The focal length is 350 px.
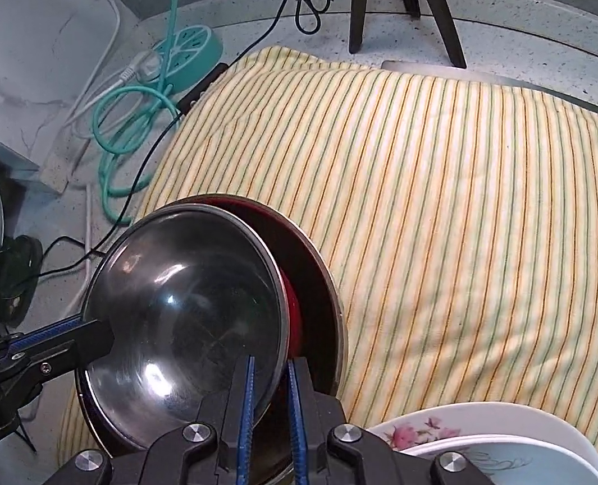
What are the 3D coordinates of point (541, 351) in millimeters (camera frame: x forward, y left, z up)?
(138, -126, -51)

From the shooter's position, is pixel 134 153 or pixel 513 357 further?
pixel 134 153

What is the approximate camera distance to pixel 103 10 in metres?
0.37

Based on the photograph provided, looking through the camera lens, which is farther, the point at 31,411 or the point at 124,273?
the point at 31,411

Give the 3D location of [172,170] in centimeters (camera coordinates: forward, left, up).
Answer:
(26.5, 10.2, 6.1)

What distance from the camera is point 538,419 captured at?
0.12 m

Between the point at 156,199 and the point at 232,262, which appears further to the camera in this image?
the point at 156,199

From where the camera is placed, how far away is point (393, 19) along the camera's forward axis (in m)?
0.31

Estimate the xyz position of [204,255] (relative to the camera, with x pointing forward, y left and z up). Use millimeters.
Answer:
(147, 41, -5)

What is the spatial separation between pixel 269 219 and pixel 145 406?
104 mm

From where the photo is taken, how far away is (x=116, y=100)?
1.378 ft

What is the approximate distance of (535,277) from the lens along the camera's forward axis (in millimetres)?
153

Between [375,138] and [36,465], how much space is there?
475 mm

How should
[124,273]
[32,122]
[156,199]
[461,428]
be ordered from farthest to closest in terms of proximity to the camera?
1. [32,122]
2. [156,199]
3. [124,273]
4. [461,428]

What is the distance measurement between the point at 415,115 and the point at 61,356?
24.9 cm

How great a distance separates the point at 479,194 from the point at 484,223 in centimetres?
1.9

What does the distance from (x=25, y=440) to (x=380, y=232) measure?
1.460 feet

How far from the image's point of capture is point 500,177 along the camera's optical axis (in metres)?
0.18

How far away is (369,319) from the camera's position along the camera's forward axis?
0.17 metres

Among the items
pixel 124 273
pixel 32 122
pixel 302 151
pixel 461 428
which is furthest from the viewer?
pixel 32 122

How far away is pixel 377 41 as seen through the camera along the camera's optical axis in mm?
303

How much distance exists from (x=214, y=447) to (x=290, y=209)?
16.3cm

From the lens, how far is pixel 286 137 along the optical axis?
0.795 ft
